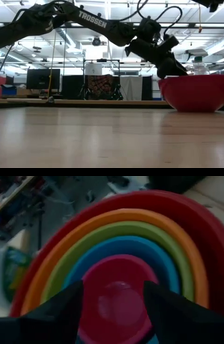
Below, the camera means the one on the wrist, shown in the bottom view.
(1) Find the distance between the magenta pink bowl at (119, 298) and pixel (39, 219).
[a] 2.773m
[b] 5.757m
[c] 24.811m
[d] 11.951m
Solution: [a]
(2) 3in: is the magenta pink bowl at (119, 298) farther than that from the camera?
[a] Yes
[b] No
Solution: [a]
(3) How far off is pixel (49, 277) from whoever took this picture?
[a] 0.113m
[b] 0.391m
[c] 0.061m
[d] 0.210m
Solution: [d]
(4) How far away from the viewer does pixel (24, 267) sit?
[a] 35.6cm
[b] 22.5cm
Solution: [b]
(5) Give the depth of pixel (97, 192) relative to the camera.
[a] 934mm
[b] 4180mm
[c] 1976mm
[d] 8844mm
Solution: [c]
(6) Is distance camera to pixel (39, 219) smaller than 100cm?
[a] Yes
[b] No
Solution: [b]
